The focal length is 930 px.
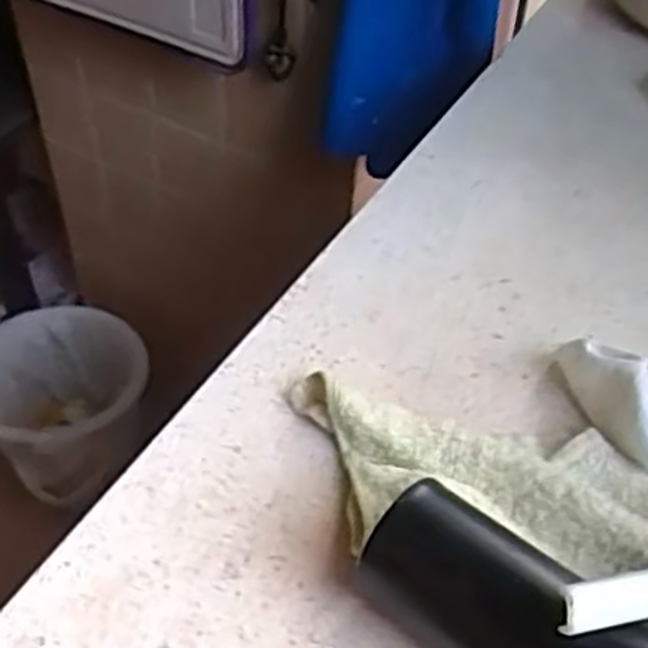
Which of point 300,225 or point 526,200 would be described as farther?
point 300,225

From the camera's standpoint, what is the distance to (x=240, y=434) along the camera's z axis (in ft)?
1.68

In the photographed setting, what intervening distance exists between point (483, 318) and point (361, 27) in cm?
54.3

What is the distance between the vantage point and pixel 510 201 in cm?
67.7

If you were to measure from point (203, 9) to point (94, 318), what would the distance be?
609 mm

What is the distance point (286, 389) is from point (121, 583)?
5.64 inches

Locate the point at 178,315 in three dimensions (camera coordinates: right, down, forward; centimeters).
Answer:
(-21.0, -1.1, 135.6)

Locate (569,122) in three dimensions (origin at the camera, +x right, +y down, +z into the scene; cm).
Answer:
(19.7, -16.0, 74.7)

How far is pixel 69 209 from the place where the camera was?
4.418ft

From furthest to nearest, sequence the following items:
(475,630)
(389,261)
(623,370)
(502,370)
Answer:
(389,261), (502,370), (623,370), (475,630)

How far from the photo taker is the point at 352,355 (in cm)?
55.5

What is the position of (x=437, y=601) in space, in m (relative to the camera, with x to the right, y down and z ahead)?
(0.049, 0.121, 0.395)

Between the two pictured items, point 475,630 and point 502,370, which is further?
point 502,370

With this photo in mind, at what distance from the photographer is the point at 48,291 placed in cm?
145.6

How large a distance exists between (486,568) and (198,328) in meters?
1.01

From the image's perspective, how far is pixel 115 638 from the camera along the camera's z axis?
42.5 centimetres

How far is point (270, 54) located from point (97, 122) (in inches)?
13.75

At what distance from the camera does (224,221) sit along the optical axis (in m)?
1.21

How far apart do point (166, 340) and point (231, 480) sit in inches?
36.45

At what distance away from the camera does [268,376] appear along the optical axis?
1.781 feet

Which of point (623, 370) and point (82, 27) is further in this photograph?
point (82, 27)

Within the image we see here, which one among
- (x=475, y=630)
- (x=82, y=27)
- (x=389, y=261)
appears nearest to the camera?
(x=475, y=630)

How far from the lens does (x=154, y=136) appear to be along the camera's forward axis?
116.8 centimetres
